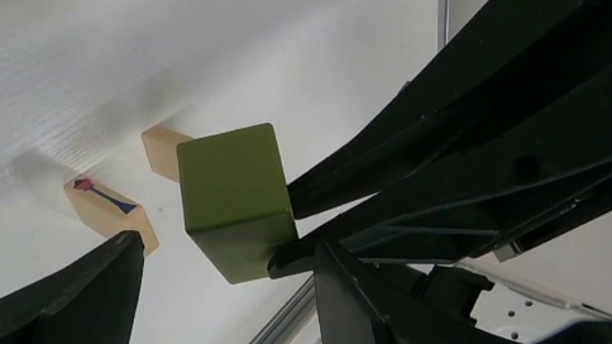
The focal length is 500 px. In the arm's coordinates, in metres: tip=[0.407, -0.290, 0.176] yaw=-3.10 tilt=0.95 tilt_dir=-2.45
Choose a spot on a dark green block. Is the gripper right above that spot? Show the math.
Dark green block: at (238, 216)
Where the gripper would land: (217, 241)
Gap right in the image ~ -0.002 m
Gap up in the image ~ 0.012 m
Image right, in the arm's axes = (cos(yaw), sin(yaw)) = (cos(-3.10), sin(-3.10)) = (-0.999, -0.042)
Image up, in the arm's axes = (-sin(yaw), cos(yaw)) = (0.042, -0.999)
Move = gap right * image right + gap up * image up = -0.002 * (-0.999, -0.042) + 0.012 * (0.042, -0.999) = (0.003, -0.012) m
New position = tip + move = (0.407, -0.290) + (0.003, -0.012) = (0.410, -0.302) m
Distance to move = sqrt(0.003**2 + (-0.012)**2) = 0.012 m
Lined up (within 0.02 m)? 0.012 < 0.02, so yes
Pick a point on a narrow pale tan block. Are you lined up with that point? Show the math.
Narrow pale tan block: at (106, 210)
Where the gripper would land: (217, 241)
Gap right in the image ~ 0.031 m (measured in the arm's xy plane; from this camera angle, the point appears left of the landing spot)
Gap up in the image ~ -0.033 m (measured in the arm's xy plane; from this camera angle, the point appears above the landing spot)
Image right, in the arm's axes = (cos(yaw), sin(yaw)) = (cos(-3.10), sin(-3.10)) = (-0.999, -0.042)
Image up, in the arm's axes = (-sin(yaw), cos(yaw)) = (0.042, -0.999)
Move = gap right * image right + gap up * image up = 0.031 * (-0.999, -0.042) + (-0.033) * (0.042, -0.999) = (-0.032, 0.032) m
New position = tip + move = (0.407, -0.290) + (-0.032, 0.032) = (0.375, -0.258) m
Distance to move = sqrt((-0.032)**2 + 0.032**2) = 0.045 m
Lined up (within 0.02 m)? 0.045 >= 0.02, so no
